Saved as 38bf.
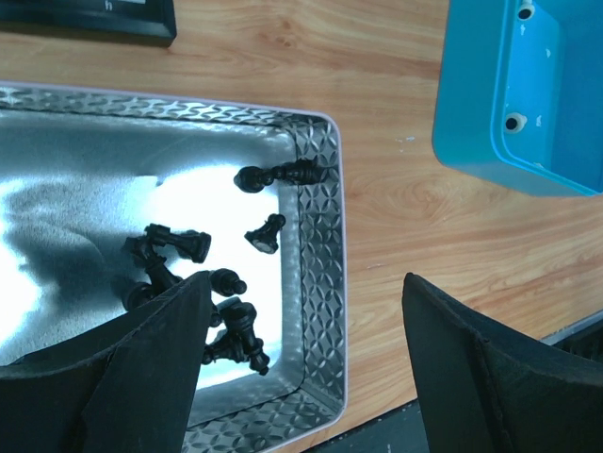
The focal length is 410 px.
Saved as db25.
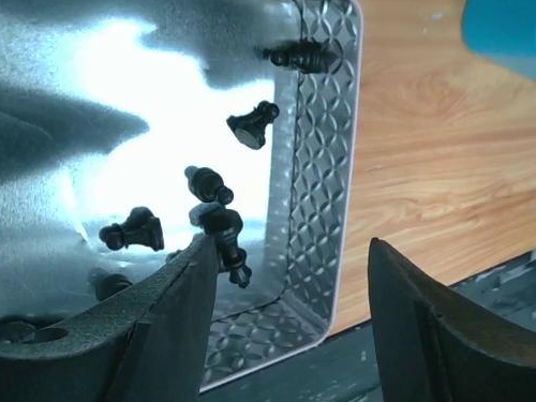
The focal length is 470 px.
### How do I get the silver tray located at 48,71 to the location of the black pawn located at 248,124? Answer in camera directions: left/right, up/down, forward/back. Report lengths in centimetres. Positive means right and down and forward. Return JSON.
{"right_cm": 7.2, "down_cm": 1.4, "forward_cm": 4.7}

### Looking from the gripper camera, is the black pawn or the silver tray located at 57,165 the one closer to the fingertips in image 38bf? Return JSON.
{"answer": "black pawn"}

